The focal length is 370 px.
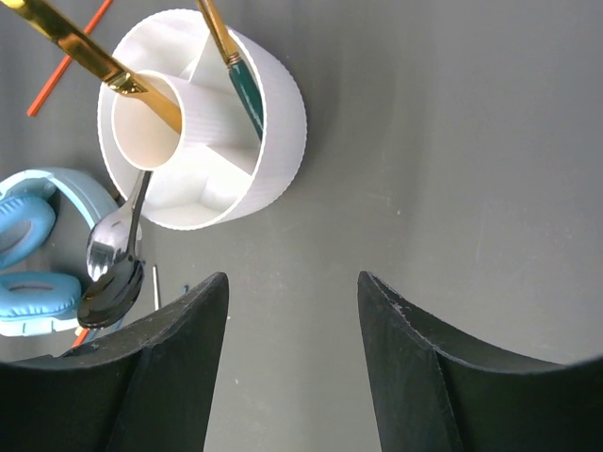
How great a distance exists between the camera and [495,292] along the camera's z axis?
0.280 m

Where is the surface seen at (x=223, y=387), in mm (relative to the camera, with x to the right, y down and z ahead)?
(-85, 174, 404)

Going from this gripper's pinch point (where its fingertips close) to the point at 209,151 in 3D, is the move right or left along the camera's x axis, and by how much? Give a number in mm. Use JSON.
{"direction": "left", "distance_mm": 58}

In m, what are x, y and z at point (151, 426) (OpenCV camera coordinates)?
(-0.029, 0.038, 0.071)

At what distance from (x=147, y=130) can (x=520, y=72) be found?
26.2 cm

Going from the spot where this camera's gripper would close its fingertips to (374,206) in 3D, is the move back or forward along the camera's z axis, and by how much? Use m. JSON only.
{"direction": "forward", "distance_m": 0.157}

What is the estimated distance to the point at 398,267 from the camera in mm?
307

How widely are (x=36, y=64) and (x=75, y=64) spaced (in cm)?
6.9

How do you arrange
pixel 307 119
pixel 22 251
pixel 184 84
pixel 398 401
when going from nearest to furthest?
pixel 398 401, pixel 184 84, pixel 307 119, pixel 22 251

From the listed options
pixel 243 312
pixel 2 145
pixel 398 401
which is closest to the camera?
pixel 398 401

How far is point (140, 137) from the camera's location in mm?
255

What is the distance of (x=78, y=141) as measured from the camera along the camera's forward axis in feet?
1.421

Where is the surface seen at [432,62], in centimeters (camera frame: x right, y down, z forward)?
(9.8, -12.4, 27.2)

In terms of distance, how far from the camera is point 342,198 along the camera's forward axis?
31.6 cm

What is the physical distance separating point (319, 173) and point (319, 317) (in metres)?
0.132

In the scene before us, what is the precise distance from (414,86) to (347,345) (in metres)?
0.226

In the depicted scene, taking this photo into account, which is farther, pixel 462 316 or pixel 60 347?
pixel 60 347

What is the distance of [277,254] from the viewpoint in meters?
0.350

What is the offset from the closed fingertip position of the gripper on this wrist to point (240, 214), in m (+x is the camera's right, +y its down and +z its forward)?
(-0.042, -0.031, 0.131)

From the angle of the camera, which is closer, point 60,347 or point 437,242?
point 437,242

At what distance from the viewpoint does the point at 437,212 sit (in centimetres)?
28.7

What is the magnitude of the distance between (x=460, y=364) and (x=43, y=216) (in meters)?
0.506

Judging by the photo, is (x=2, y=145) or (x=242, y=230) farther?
(x=2, y=145)

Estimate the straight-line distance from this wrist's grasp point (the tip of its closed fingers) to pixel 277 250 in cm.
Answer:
20.1

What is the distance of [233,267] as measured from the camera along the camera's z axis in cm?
37.3

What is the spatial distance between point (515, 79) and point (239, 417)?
16.01 inches

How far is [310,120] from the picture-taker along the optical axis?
1.036ft
